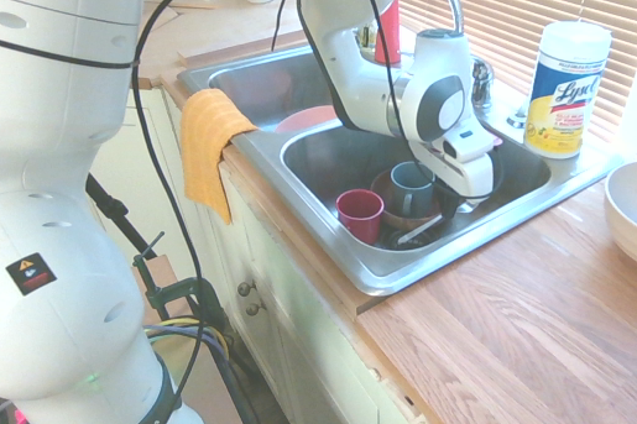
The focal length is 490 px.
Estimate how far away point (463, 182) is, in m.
0.76
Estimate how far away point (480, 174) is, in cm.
73.5
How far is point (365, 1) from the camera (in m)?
0.47
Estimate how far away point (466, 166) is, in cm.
72.8
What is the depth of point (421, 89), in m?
0.63
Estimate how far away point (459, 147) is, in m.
0.72
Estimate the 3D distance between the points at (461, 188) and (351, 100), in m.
0.23
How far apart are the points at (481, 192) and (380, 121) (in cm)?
20.1
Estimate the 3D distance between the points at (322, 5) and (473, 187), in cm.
36.6
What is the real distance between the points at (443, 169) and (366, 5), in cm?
38.4
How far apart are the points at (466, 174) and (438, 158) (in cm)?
9.2
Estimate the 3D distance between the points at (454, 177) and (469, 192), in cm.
4.1
